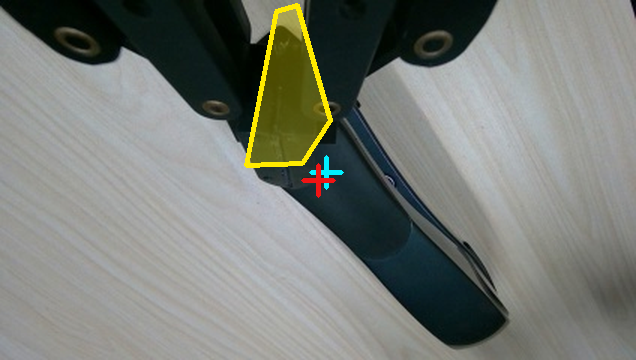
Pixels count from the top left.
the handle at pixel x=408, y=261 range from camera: 0.173 m.
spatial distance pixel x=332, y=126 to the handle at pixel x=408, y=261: 0.113 m.
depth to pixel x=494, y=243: 0.241 m.
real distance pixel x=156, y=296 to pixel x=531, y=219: 0.286 m.
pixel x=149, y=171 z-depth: 0.209 m.
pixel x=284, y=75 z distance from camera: 0.082 m.
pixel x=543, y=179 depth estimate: 0.221 m.
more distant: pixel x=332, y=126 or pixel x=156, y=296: Pixel x=156, y=296.
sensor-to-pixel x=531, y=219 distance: 0.234 m.
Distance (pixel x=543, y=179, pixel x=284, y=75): 0.215 m.
